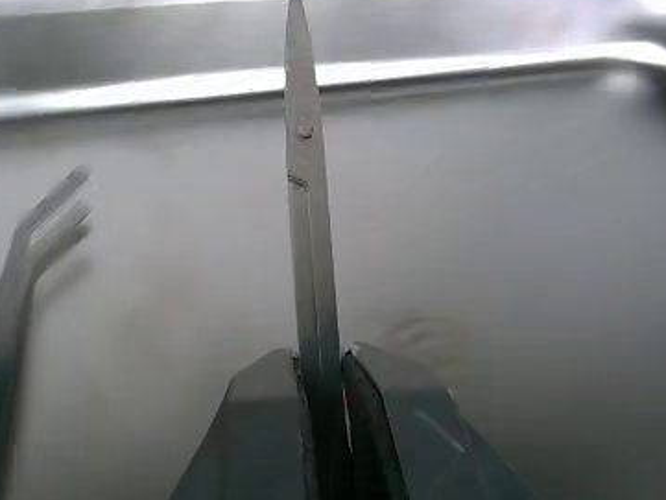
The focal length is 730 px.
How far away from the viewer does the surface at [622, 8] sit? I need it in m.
0.26 metres
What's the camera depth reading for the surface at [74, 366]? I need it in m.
0.15 metres
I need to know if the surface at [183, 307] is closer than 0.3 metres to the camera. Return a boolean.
true
